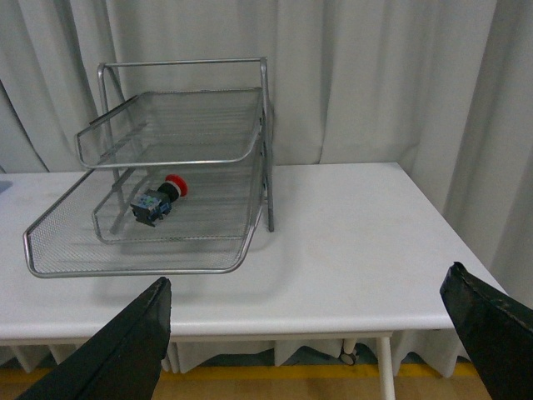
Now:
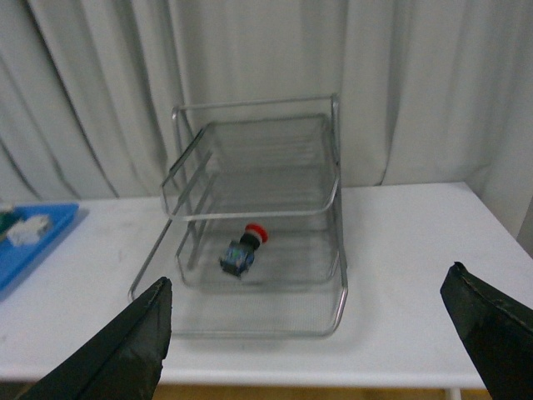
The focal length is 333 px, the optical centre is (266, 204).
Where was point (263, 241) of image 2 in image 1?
[182, 193]
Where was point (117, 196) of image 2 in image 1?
[48, 170]
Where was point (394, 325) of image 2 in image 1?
[312, 278]
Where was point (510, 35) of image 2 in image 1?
[427, 18]
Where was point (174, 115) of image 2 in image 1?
[100, 73]
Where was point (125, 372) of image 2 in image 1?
on the gripper
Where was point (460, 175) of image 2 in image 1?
[392, 155]
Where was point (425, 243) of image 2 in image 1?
[353, 211]
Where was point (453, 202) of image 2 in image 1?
[383, 178]
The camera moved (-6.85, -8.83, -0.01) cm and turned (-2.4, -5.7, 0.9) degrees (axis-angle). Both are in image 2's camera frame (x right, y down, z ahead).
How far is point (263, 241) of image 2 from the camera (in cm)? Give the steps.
Same point in image 1: (182, 193)
Lens distortion: small
Corrected for the turn = (182, 193) rotated by (2.4, 5.7, -0.9) degrees = (216, 180)
Parallax in y = 180 - 241 = -61 px
Pixels from centre = 180 - 204 = -24 px
Depth = (focal length · move down - pixels from centre · move ahead) / parallax = (333 · (-8.83) - (-24) · (-0.01)) / (-61) = (-2940.39 - 0.24) / (-61) = -2940.63 / (-61) = 48.2 cm
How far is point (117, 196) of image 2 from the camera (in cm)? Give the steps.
Same point in image 1: (48, 170)
Lens distortion: small
Corrected for the turn = (48, 170) rotated by (2.4, 5.7, -0.9) degrees = (91, 161)
Parallax in y = 161 - 196 = -35 px
Pixels from centre = 161 - 204 = -43 px
Depth = (focal length · move down - pixels from centre · move ahead) / parallax = (333 · (-8.83) - (-43) · (-0.01)) / (-35) = (-2940.39 - 0.43) / (-35) = -2940.82 / (-35) = 84.0 cm
